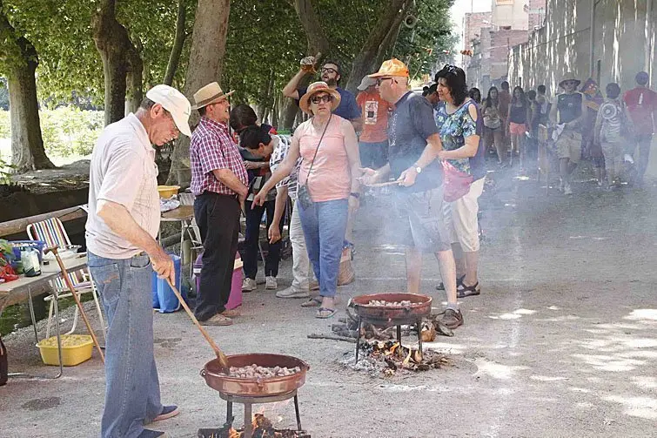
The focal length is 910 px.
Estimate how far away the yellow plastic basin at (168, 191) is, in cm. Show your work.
Edges: (157, 187), (180, 187)
Actual span ≈ 22.8 cm
Span in the image = 180 - 157 = 23 px
Depth = focal length · actual span / span in the image = 910 · 22.8 / 23 = 902.1 cm
